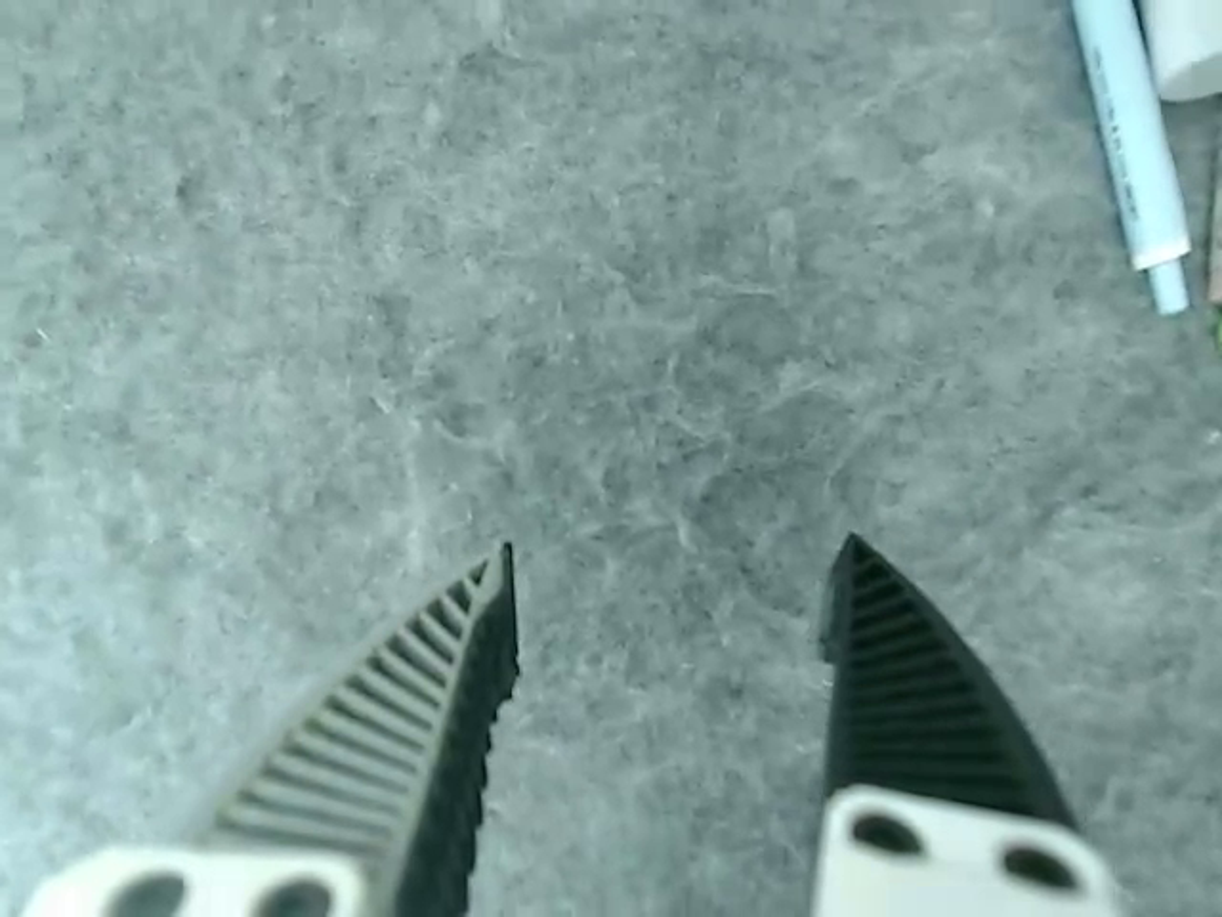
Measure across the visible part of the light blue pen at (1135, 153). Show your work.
Actual size ≈ 1.3 cm
Endpoints: (1108, 160), (1169, 146)
Size in pixels = √((1169 − 1108)² + (160 − 146)²) = 63 px
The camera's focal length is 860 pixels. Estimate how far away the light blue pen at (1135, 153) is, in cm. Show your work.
Distance from the camera = focal length × actual size / size in pixels = 860 × 1.3 / 63 = 17.7 cm
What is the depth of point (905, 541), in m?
0.17
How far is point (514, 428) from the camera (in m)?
0.17
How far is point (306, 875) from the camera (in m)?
0.07
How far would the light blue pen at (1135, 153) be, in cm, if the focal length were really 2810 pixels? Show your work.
Distance from the camera = focal length × actual size / size in pixels = 2810 × 1.3 / 63 = 58.0 cm
